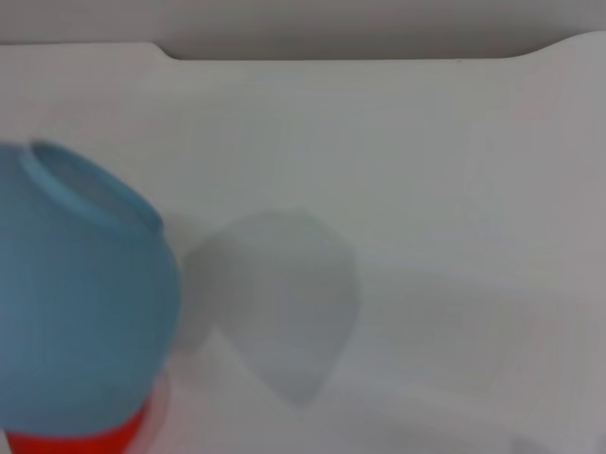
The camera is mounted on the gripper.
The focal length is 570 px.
What's the 3D distance the surface at (x=168, y=399) to the surface at (x=172, y=402)? Answer in a sentence.
Answer: I get 4mm.
Distance of the surface at (x=111, y=165) from the lens? Tell me briefly.
Answer: Roughly 508mm.
From the camera, how far is the surface at (x=168, y=399)? Tell me briefly.
Answer: 382mm, roughly.
How much distance separates the camera from the surface at (x=184, y=259)? Tell me briefly.
Answer: Maybe 436mm.
how far away is the surface at (x=99, y=158) from the camera in this shot
Tell me briefly.
Answer: 517mm.
Can you estimate how far the surface at (x=111, y=165) is from the surface at (x=99, y=158)? Tell me briefly.
Answer: Around 18mm, point to point.
Depth estimate for the surface at (x=172, y=402), please. Tell me briefly.
Answer: Around 380mm.
